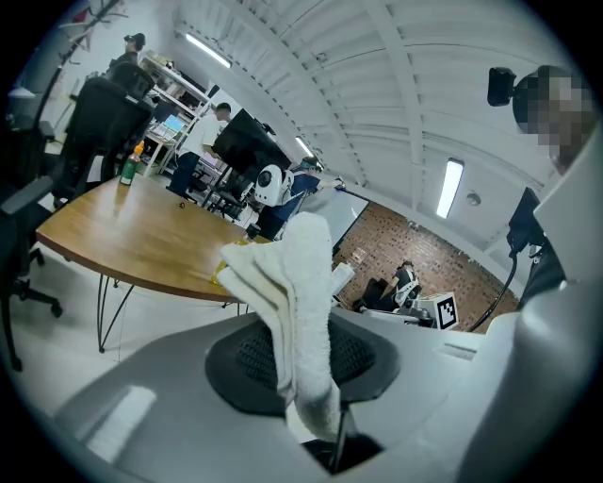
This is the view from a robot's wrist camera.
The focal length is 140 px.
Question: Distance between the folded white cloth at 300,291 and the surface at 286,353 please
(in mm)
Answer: 49 mm.

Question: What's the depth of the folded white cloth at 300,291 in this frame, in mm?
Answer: 89 mm.

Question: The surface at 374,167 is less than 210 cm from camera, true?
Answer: No.

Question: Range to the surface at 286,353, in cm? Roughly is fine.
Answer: 9 cm.

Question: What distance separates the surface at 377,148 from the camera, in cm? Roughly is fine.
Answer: 224 cm.

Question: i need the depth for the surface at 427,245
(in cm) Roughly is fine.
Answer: 224 cm.

